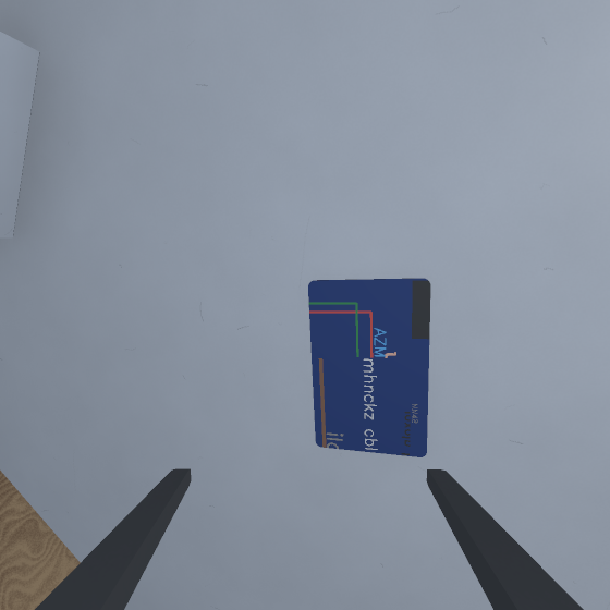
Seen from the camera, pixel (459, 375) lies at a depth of 15 centimeters.
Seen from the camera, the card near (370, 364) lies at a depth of 16 centimeters.
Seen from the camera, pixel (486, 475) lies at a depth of 16 centimeters.
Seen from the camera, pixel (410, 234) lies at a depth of 14 centimeters.
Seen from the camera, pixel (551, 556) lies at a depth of 16 centimeters.
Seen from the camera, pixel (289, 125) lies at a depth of 14 centimeters.
